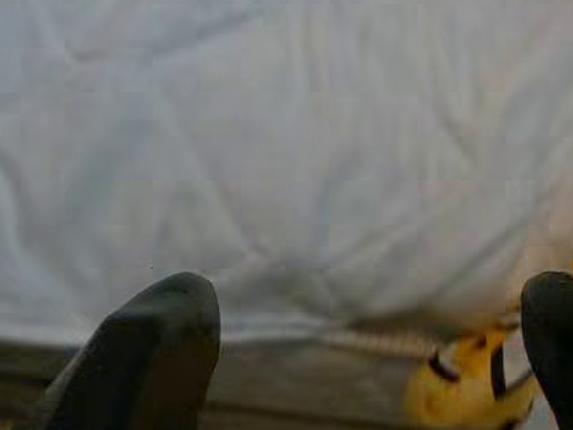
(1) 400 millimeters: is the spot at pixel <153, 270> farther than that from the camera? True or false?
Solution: False
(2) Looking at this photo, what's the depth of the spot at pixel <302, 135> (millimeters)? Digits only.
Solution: 256
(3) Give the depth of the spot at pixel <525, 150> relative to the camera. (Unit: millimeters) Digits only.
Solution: 267
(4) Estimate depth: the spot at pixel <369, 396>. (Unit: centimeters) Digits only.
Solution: 33.8
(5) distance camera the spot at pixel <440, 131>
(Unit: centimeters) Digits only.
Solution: 26.4
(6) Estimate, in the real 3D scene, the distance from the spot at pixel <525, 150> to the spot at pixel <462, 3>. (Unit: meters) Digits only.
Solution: 0.085
